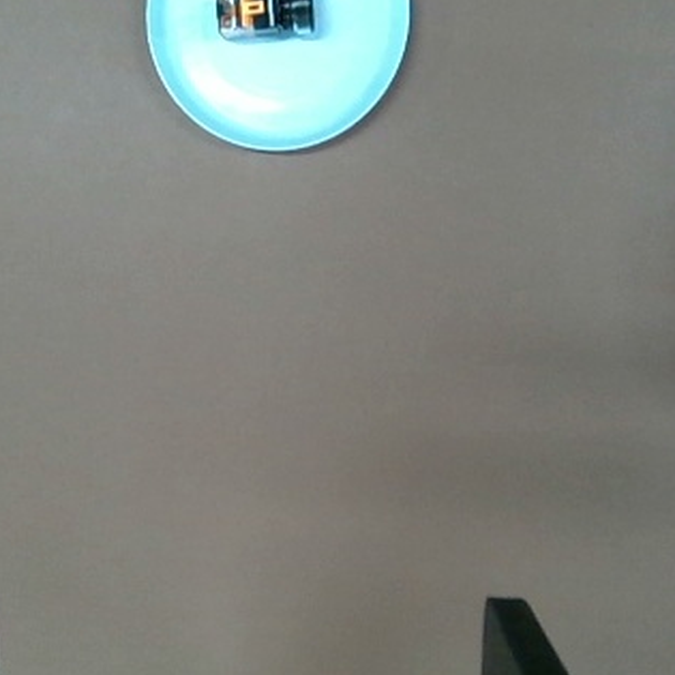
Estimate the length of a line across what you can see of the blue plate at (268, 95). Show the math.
Real size ≈ 18.5 cm
Opposite edges: (146, 13), (408, 13)
Size in the image = 408 - 146 = 262 px
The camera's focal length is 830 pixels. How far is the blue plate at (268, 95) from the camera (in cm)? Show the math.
Distance from the camera = focal length × real size / size in the image = 830 × 18.5 / 262 = 58.6 cm
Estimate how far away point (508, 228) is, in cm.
61.0
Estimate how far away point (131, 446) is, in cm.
65.7
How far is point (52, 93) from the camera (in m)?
0.62
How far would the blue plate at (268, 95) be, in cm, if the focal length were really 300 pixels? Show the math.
Distance from the camera = focal length × real size / size in the image = 300 × 18.5 / 262 = 21.2 cm
